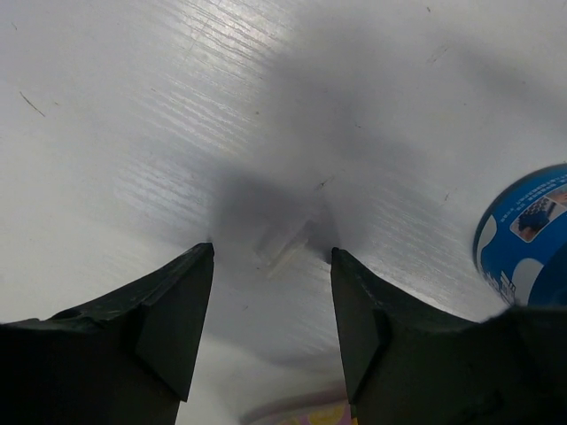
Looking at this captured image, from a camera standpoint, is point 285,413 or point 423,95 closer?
point 423,95

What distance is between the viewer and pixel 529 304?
0.366 ft

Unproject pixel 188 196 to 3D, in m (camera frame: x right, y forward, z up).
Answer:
(-0.040, 0.147, 0.008)

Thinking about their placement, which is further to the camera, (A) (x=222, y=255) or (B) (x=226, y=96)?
(A) (x=222, y=255)

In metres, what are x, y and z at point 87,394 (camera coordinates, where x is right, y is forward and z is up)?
(-0.035, 0.061, -0.032)

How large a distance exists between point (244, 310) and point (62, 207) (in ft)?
0.307

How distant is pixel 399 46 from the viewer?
0.123m

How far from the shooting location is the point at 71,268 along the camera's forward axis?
0.163 metres

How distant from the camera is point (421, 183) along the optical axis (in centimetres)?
14.1

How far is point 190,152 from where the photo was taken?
0.140 meters

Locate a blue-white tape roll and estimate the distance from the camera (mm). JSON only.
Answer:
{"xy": [524, 237], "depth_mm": 117}

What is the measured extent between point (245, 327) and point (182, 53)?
12.4 cm

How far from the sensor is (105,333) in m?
0.063

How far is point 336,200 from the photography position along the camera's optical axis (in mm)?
145

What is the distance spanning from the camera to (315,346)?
0.174m

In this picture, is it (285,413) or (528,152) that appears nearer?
(528,152)

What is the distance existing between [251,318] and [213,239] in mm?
45

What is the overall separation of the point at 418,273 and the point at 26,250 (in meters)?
0.181
